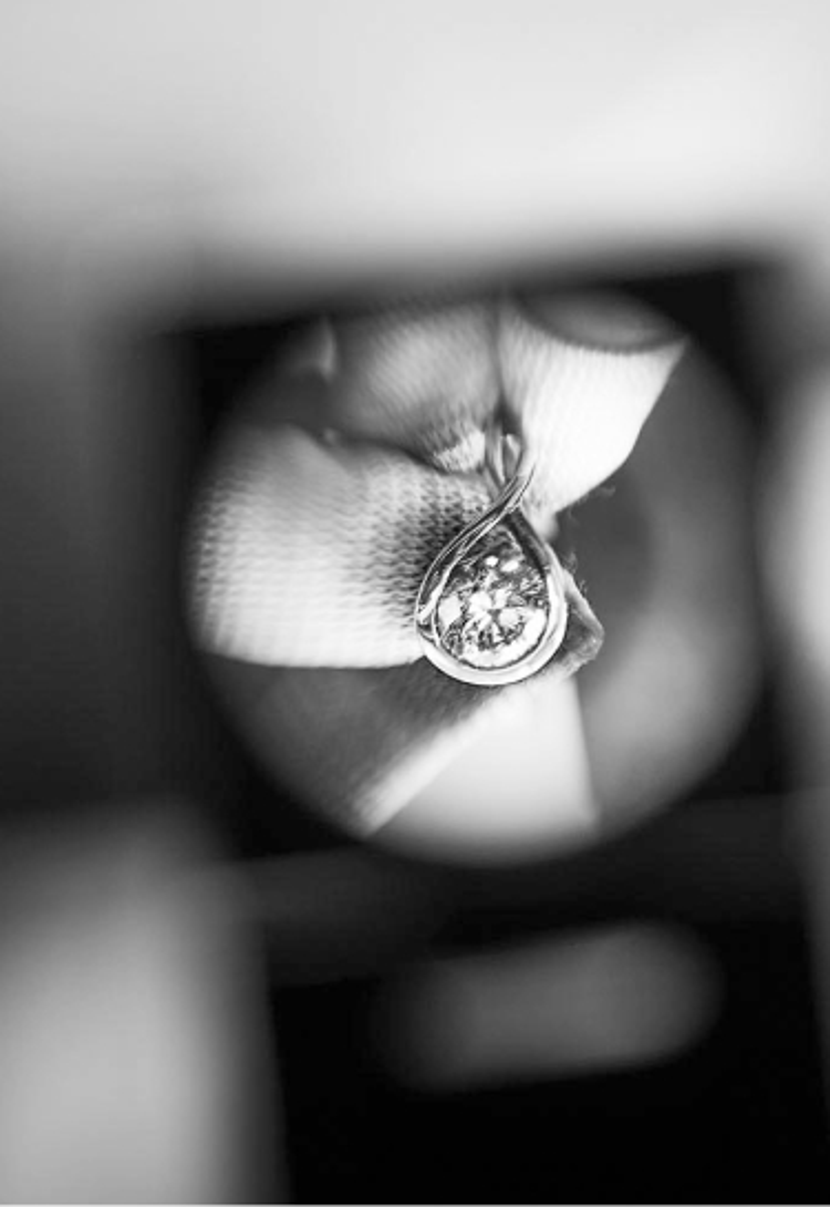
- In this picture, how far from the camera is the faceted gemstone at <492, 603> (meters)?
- 0.134 meters from the camera.
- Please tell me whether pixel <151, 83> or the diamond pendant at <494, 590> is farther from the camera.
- That would be pixel <151, 83>.
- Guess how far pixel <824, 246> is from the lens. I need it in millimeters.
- Its depth is about 179 millimeters.
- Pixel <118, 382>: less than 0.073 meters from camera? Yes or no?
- no
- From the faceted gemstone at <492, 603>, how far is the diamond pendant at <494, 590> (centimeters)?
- My estimate is 0.1 centimeters.
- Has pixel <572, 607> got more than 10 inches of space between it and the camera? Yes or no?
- no
